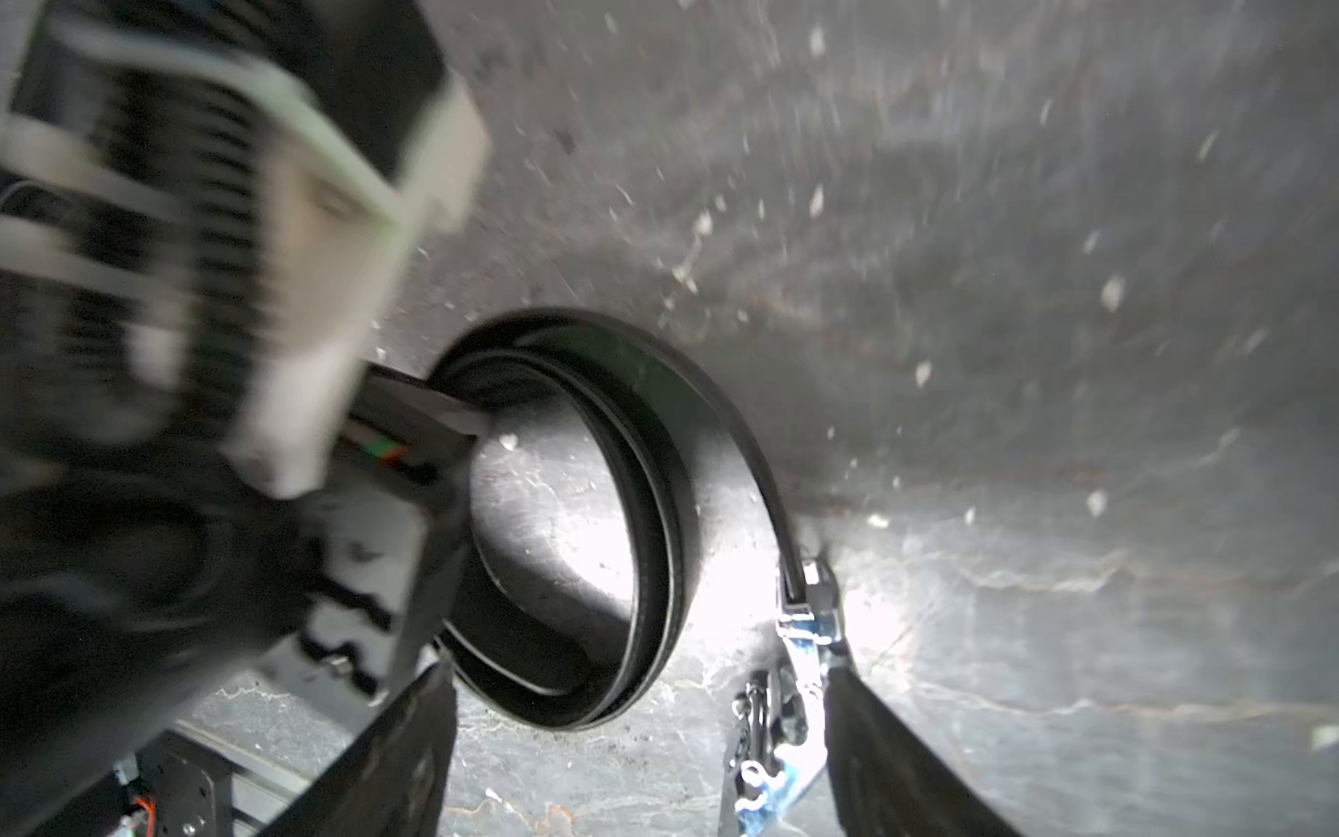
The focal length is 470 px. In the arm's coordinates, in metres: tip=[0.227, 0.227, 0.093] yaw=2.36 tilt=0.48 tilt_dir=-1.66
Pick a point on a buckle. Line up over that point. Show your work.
Buckle: at (804, 615)
Spot straight below the gripper: (727, 542)
Error right in the picture ~ 0.028 m
Error up in the picture ~ -0.016 m
Picture right, in the arm's axes = (cos(yaw), sin(yaw)) = (cos(2.36), sin(2.36)) = (-0.710, 0.704)
Picture up, in the arm's axes = (-sin(yaw), cos(yaw)) = (-0.704, -0.710)
Move = error right * picture right + error up * picture up = 0.028 * (-0.710, 0.704) + (-0.016) * (-0.704, -0.710) = (-0.009, 0.031) m
Target = tip + move = (0.227, 0.227) + (-0.009, 0.031) = (0.218, 0.258) m
Length of the move = sqrt((-0.009)**2 + 0.031**2) = 0.032 m
Lined up to begin with (within 0.02 m)? 0.032 >= 0.02, so no
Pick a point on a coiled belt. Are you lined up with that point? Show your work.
Coiled belt: at (651, 464)
Spot straight below the gripper: (727, 542)
Error right in the picture ~ -0.025 m
Error up in the picture ~ 0.029 m
Picture right, in the arm's axes = (cos(yaw), sin(yaw)) = (cos(2.36), sin(2.36)) = (-0.710, 0.704)
Picture up, in the arm's axes = (-sin(yaw), cos(yaw)) = (-0.704, -0.710)
Move = error right * picture right + error up * picture up = -0.025 * (-0.710, 0.704) + 0.029 * (-0.704, -0.710) = (-0.003, -0.038) m
Target = tip + move = (0.227, 0.227) + (-0.003, -0.038) = (0.224, 0.189) m
Length of the move = sqrt((-0.003)**2 + (-0.038)**2) = 0.038 m
Lined up (within 0.02 m)? 0.038 >= 0.02, so no
